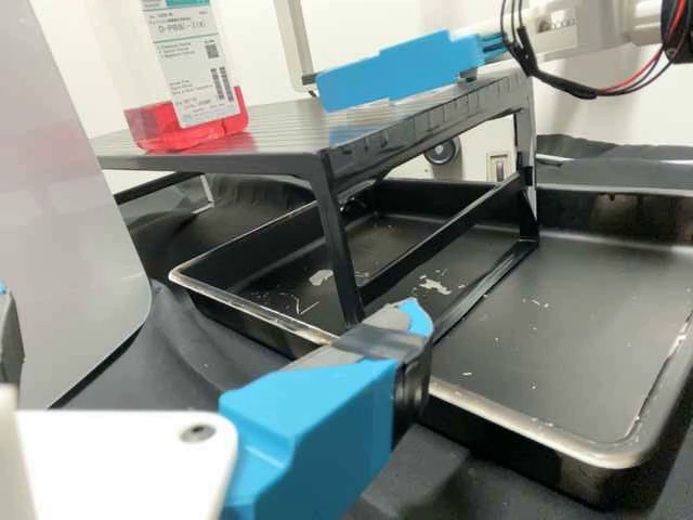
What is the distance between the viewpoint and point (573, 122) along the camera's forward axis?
73.1 cm

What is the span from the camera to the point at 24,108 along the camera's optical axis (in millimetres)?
355

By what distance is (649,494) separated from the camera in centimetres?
21.1

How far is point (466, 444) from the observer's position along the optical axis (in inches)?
9.79

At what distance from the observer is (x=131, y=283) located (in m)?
0.425

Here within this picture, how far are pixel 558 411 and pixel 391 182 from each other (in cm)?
37.2

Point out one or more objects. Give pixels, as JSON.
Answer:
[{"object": "platform", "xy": [325, 137]}]

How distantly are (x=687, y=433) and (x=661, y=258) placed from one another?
18.9 centimetres

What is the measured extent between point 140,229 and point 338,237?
0.518 meters

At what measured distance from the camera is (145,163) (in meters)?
0.371

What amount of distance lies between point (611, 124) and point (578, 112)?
0.157 ft

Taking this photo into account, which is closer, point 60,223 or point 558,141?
point 60,223

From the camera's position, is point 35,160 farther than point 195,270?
No

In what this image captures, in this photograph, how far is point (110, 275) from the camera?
1.338 ft

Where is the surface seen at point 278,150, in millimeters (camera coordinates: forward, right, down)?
(268, -36, -62)

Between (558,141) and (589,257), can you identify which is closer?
(589,257)

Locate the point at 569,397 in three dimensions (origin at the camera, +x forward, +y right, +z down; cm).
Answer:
(27.3, 12.5, 7.5)

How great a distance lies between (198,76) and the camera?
0.355 metres
